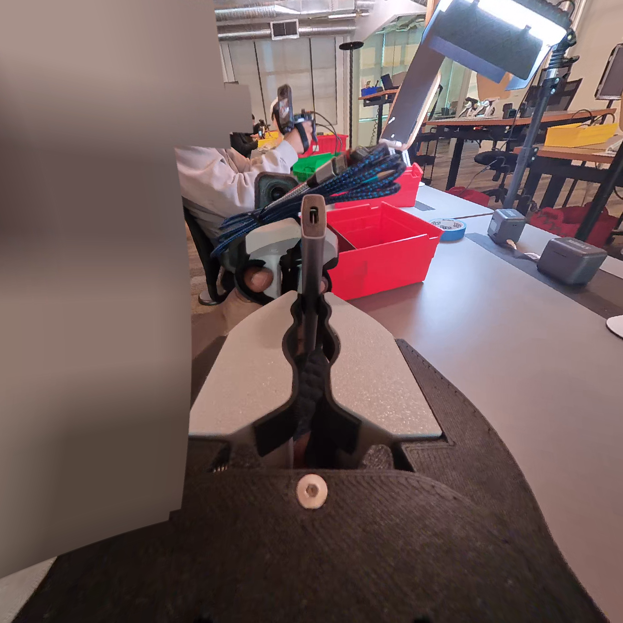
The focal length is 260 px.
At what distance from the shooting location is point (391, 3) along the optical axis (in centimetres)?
466.1

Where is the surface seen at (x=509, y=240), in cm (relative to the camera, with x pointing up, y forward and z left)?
(15.9, 58.9, -44.7)

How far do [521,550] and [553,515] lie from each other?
26.2cm

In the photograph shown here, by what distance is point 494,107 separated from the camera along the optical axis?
244.4 centimetres

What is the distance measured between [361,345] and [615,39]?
620.8cm

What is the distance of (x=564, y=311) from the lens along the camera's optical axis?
40.6 centimetres

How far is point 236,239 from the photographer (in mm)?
191

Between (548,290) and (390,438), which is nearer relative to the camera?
(390,438)

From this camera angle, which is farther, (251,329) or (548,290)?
(548,290)

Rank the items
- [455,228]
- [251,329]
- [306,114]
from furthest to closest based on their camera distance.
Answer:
[306,114] > [455,228] > [251,329]

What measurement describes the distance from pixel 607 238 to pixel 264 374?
286.9 centimetres

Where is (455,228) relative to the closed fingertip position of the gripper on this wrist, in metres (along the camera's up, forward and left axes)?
(0.205, 0.527, -0.370)

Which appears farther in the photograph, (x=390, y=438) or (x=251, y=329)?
(x=251, y=329)

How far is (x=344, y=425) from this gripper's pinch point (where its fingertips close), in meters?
0.085

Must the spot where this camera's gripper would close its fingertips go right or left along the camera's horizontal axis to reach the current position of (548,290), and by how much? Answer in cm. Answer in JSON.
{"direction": "right", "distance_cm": 41.3}

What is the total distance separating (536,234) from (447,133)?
2533 mm

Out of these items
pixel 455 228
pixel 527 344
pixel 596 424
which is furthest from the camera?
pixel 455 228

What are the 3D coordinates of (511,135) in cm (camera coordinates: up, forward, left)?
(132.7, 197.4, -151.3)

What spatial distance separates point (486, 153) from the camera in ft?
8.633

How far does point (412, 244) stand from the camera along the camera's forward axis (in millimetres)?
431

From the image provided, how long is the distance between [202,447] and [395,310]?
0.419 m

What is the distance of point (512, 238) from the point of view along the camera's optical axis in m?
0.596

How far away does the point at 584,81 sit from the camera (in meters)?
3.690

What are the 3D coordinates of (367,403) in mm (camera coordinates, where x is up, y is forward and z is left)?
(-25, 72, -15)

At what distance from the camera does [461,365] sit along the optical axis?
340 mm

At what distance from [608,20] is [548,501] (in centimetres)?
627.3

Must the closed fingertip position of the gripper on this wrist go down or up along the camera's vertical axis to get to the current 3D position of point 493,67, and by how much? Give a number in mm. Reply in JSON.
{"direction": "up", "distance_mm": 680}
